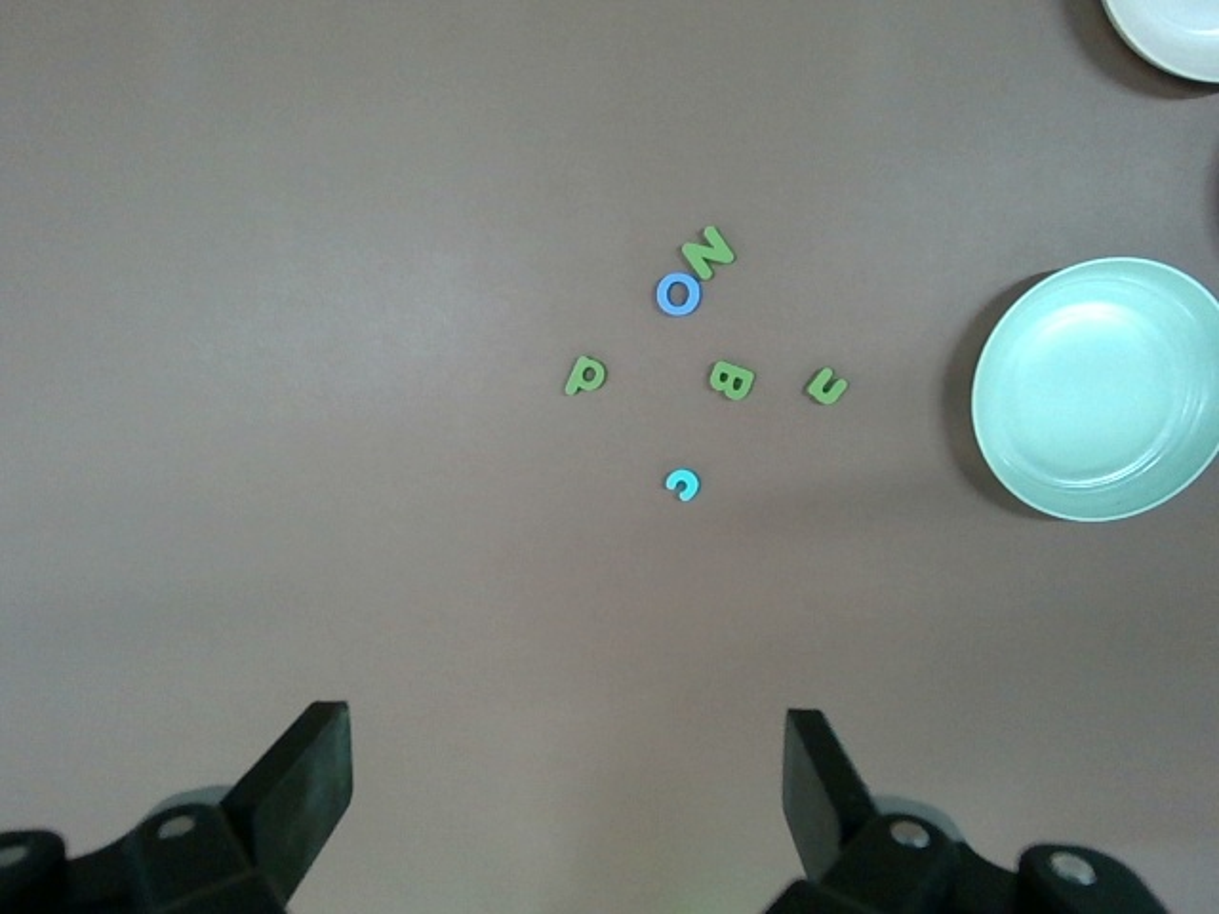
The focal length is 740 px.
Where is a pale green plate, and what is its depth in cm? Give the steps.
Pixel: (1098, 370)
Endpoints: (1095, 261), (1095, 520)
Size in pixels = 520 - 261 = 259 px
True size: about 19.7 cm
Distance from the camera = focal length * true size / size in pixels = 740 * 19.7 / 259 = 56.3 cm
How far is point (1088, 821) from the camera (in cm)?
63.9
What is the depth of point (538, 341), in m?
0.582
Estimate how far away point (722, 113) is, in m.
0.551
